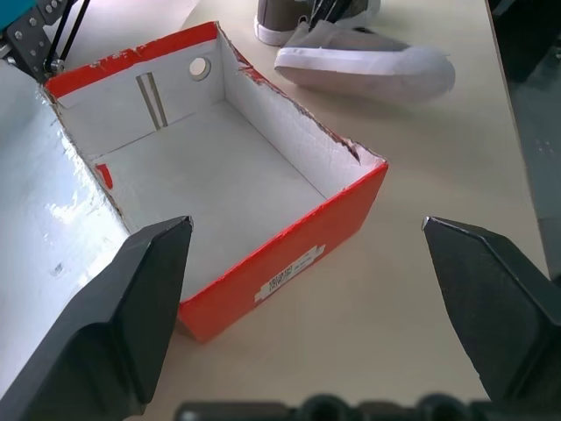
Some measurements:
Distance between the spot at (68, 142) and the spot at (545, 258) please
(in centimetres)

~35.1 centimetres.

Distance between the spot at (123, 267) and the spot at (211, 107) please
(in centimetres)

~29.5 centimetres.

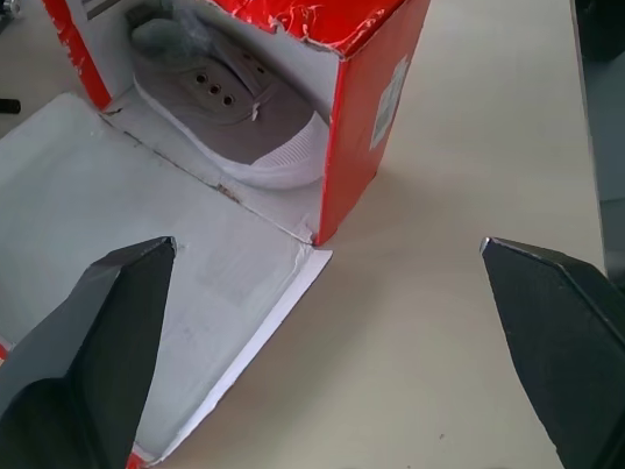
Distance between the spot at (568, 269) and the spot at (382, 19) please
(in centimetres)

~13.2 centimetres.

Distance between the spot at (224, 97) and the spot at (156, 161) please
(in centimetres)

~6.6 centimetres.

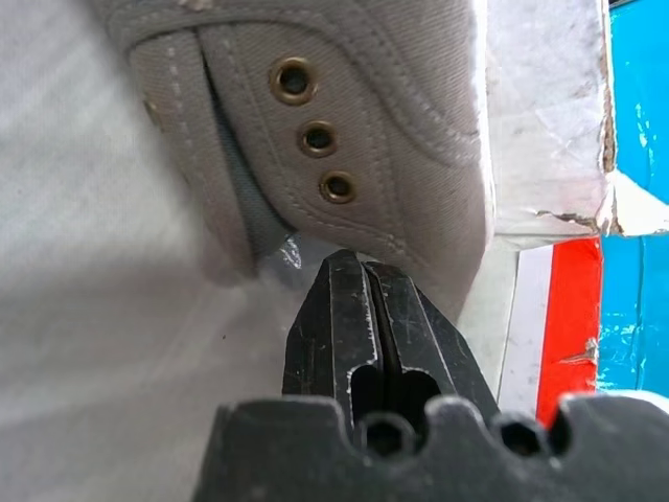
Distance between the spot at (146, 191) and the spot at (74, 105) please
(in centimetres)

~2.2 centimetres.

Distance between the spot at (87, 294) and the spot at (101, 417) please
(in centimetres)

~2.6 centimetres.

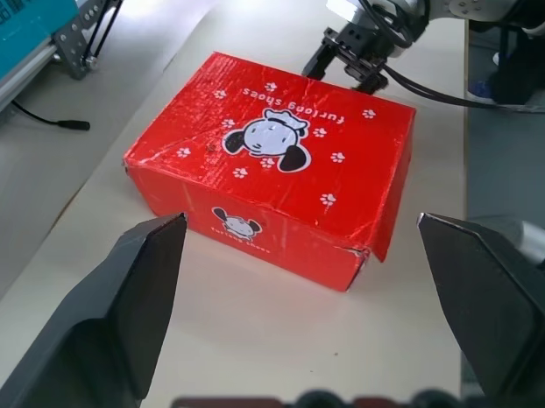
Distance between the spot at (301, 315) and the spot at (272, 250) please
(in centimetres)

~6.0 centimetres.

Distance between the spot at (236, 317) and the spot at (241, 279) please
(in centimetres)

~3.3 centimetres.

